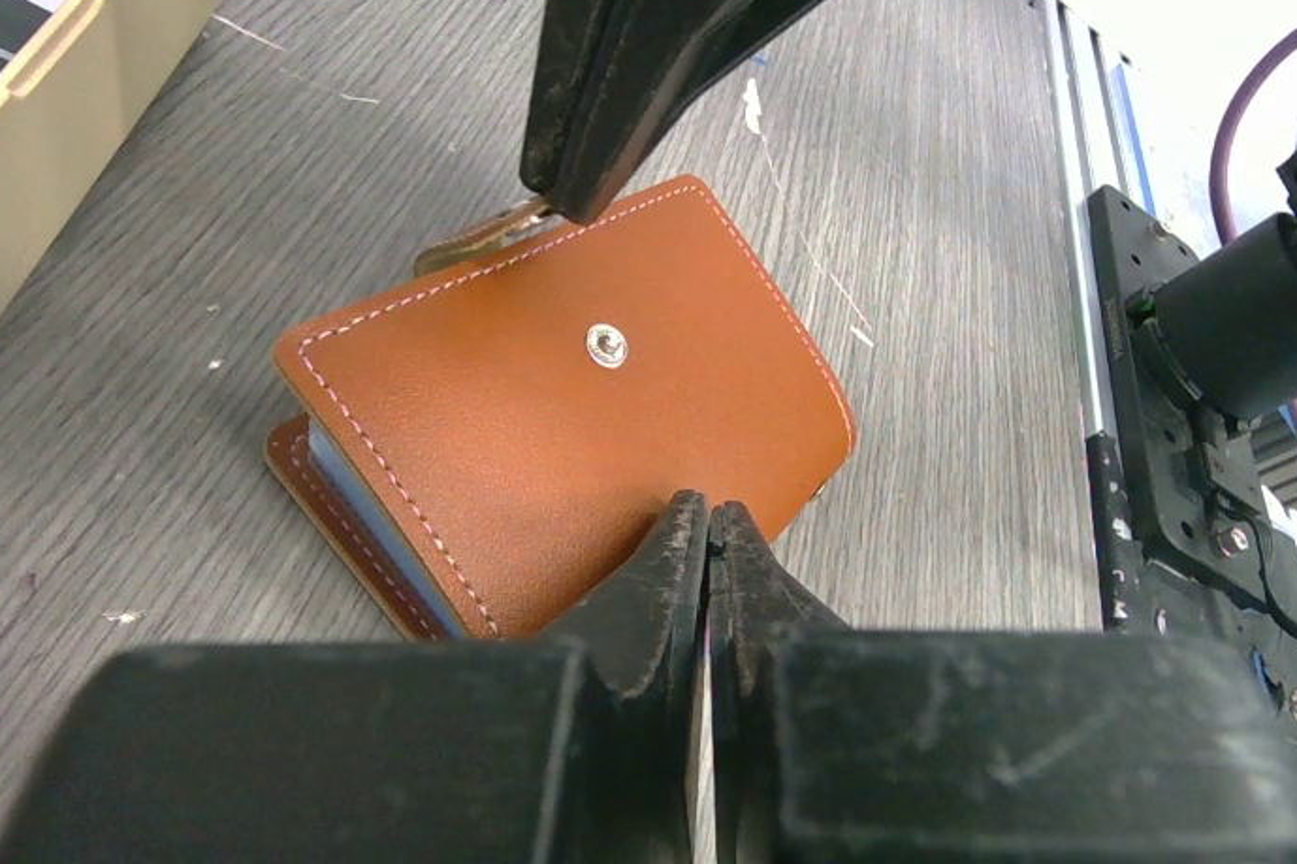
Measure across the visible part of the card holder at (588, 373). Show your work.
Physical size ≈ 10.6 cm
Opposite edges: (314, 519), (801, 325)
Size in the image = sqrt((801 - 314)^2 + (519 - 325)^2) = 524 px
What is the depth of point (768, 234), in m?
0.240
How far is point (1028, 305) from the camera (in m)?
0.303
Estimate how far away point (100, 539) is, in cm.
11.9
